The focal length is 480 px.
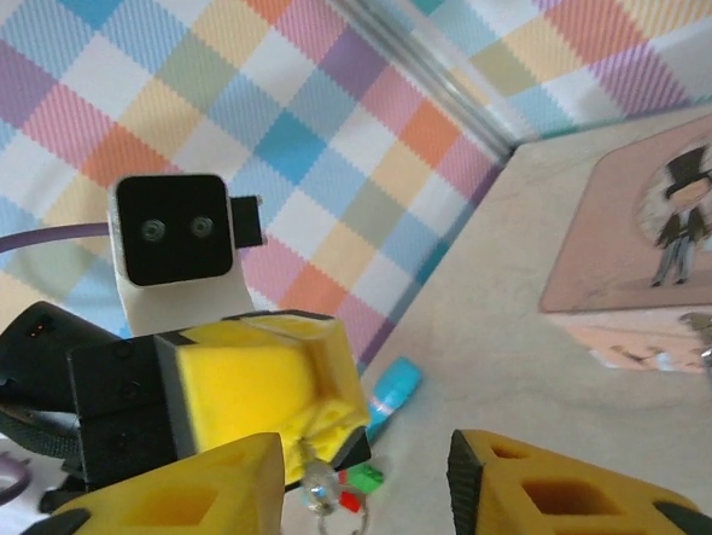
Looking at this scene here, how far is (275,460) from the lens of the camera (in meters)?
0.087

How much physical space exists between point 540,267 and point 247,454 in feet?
1.742

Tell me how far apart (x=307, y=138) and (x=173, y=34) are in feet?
0.790

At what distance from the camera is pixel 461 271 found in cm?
70.1

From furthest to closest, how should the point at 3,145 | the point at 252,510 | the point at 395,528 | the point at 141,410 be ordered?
the point at 3,145, the point at 395,528, the point at 141,410, the point at 252,510

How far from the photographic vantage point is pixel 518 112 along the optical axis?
30.27 inches

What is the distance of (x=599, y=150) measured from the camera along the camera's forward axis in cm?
60.1

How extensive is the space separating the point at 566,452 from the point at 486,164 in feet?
1.979

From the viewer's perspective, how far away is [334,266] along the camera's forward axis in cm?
80.4

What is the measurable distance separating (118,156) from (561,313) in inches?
24.83

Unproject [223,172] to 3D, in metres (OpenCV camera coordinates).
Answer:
(-0.204, -0.147, 0.736)

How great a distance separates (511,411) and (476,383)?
0.227 ft

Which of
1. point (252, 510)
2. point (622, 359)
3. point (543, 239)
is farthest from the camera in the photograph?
point (543, 239)

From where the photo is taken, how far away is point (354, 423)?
130 mm

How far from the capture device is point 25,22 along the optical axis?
0.642m

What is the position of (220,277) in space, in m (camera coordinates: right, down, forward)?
(-0.056, 0.004, 0.196)

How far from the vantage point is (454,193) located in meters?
0.858

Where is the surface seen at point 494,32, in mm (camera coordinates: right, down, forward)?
(190, -323, 651)

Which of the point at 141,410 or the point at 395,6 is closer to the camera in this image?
the point at 141,410

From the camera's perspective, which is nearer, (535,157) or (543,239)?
(543,239)

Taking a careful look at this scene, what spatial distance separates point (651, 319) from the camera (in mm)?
302

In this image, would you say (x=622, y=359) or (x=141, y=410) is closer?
(x=141, y=410)

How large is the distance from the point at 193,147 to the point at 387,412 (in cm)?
47.8
